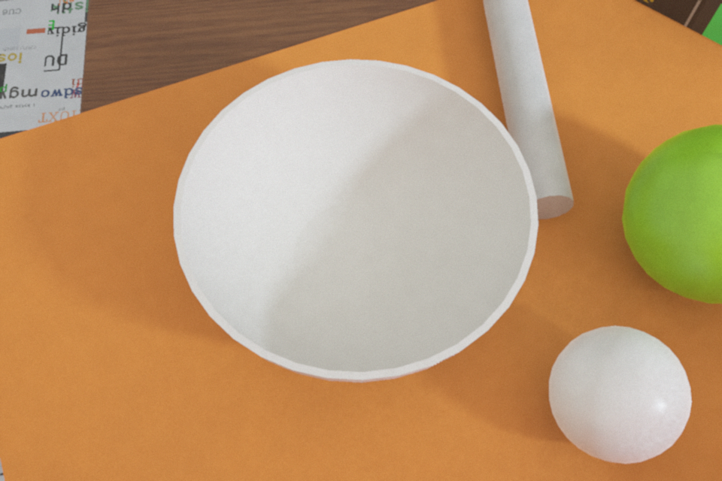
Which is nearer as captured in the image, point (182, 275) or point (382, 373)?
point (382, 373)

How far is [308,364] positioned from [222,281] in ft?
0.185

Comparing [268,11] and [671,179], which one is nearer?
[671,179]

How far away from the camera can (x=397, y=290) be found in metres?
0.357

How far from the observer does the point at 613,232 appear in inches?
14.81

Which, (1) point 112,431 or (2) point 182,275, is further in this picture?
(2) point 182,275

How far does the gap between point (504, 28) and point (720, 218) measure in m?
0.165

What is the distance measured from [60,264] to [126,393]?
78 mm

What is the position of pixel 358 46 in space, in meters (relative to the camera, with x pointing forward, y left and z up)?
(0.429, 0.002, 0.114)

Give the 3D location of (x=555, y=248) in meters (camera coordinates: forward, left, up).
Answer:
(0.372, -0.099, -0.004)

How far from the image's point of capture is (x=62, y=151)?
0.396 meters

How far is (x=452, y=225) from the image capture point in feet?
1.192

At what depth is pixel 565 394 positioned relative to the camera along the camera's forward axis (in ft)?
0.977

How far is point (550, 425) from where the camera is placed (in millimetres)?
332

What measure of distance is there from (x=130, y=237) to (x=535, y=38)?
24.4cm

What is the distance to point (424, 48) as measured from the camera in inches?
16.90

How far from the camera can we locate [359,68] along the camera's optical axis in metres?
0.350
